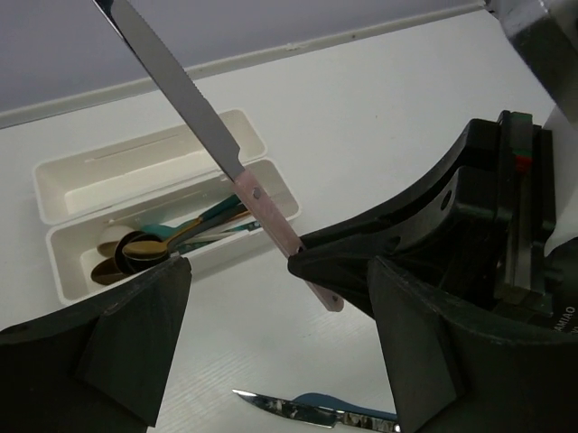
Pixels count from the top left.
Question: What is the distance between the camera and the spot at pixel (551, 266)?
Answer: 10.5 centimeters.

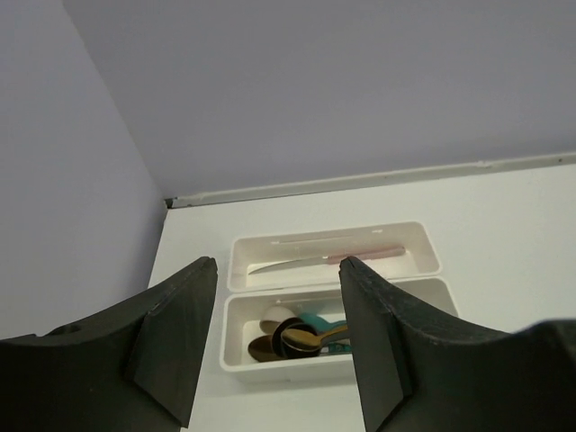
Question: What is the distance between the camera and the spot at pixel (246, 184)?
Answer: 69.6 centimeters.

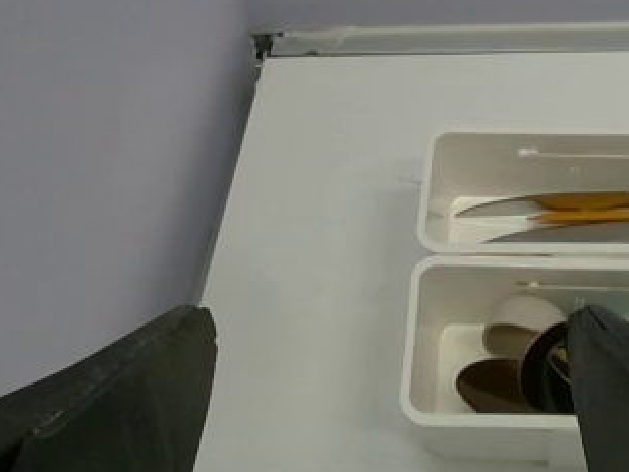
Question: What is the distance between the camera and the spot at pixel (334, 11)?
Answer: 66.8 centimeters.

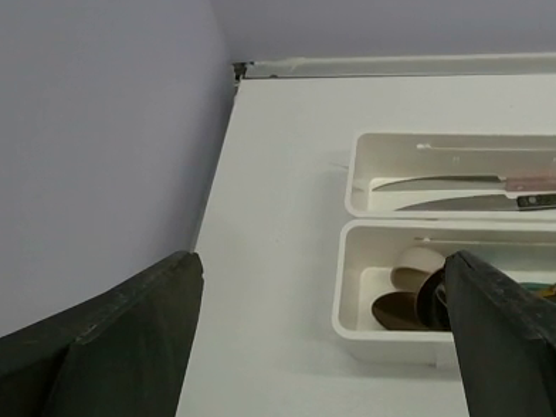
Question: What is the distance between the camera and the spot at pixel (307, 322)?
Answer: 44.7 centimeters.

